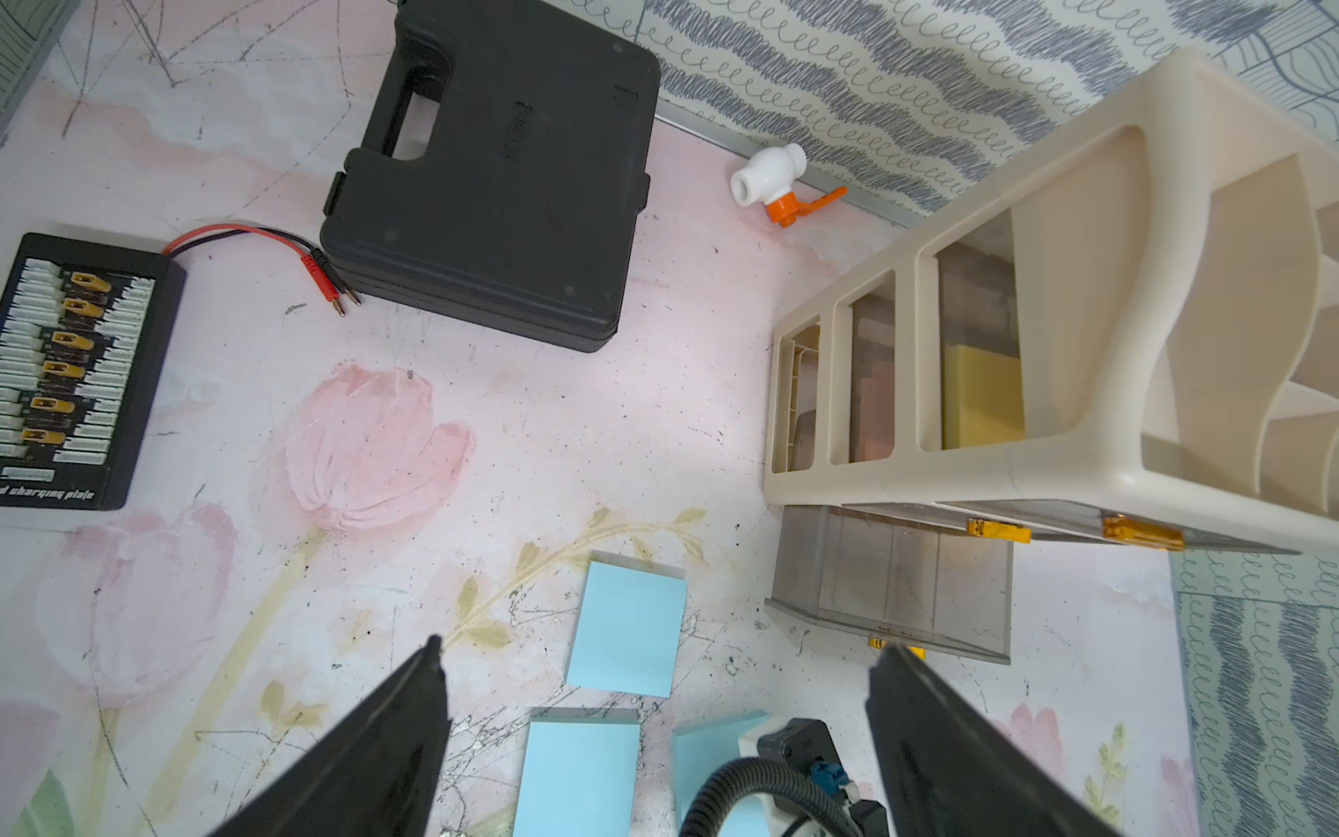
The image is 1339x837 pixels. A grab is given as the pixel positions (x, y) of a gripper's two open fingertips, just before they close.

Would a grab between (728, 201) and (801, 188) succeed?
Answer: Yes

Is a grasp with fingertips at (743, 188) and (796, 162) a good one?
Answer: No

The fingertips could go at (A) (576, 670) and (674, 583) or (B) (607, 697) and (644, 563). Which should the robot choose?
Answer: B

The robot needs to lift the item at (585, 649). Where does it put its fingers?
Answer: [[567, 617], [683, 635]]

